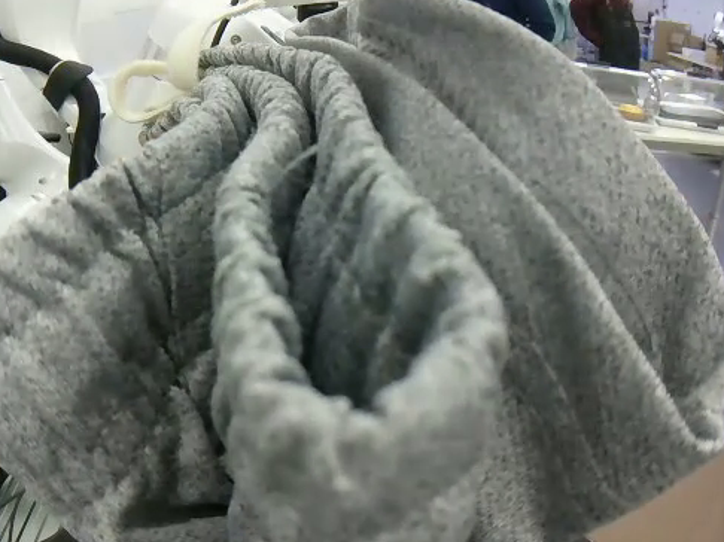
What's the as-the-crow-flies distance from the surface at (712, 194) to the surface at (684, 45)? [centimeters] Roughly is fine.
approx 248 cm
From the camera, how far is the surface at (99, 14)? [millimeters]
It's roughly 2116 mm from the lens.
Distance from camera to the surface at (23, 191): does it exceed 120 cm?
Nope
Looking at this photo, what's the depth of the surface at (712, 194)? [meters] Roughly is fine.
Estimated at 3.17 m.
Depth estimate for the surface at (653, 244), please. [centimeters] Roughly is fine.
The surface at (653, 244) sits about 7 cm away.
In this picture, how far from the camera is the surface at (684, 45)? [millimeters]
Close to 4584 mm.
